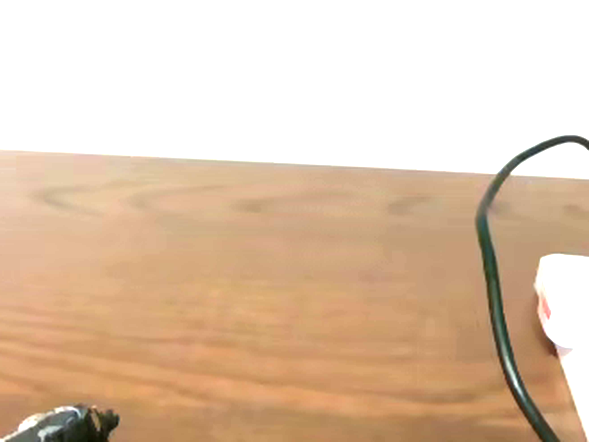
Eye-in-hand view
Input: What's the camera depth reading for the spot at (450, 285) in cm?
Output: 42.3 cm
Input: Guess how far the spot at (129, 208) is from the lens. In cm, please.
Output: 55.7 cm
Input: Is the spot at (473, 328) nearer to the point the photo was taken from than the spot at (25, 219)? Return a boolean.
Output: true
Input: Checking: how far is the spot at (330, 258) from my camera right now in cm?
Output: 46.3 cm
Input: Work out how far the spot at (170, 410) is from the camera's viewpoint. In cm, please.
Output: 33.1 cm
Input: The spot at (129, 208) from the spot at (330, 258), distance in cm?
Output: 20.3 cm
